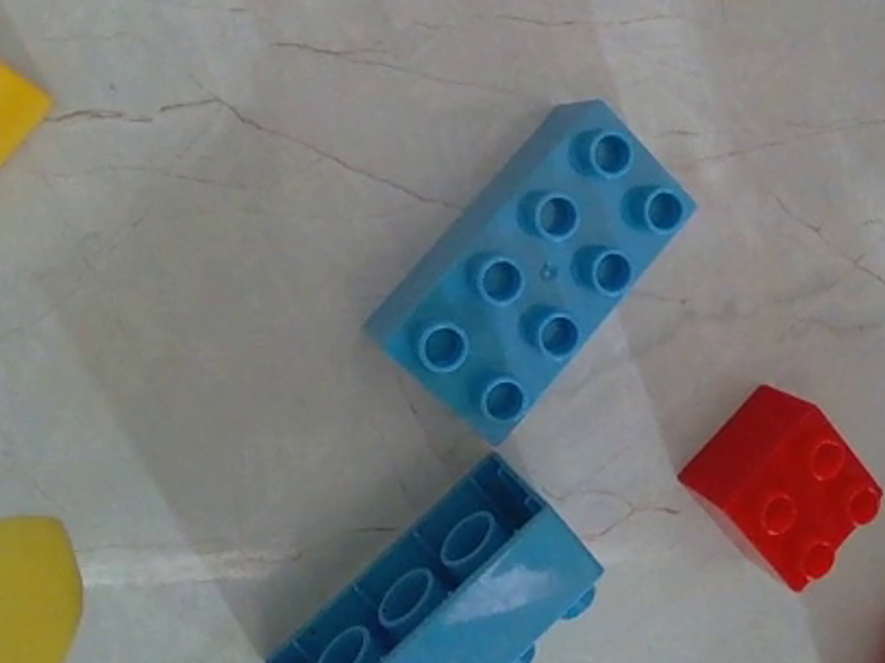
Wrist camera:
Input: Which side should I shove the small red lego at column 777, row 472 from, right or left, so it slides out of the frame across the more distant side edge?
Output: right
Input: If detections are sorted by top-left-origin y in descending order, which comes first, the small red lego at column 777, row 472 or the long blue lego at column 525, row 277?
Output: the small red lego
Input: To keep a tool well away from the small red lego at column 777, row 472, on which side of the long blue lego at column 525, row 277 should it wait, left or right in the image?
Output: left
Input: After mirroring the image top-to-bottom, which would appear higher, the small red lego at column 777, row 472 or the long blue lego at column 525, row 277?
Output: the small red lego
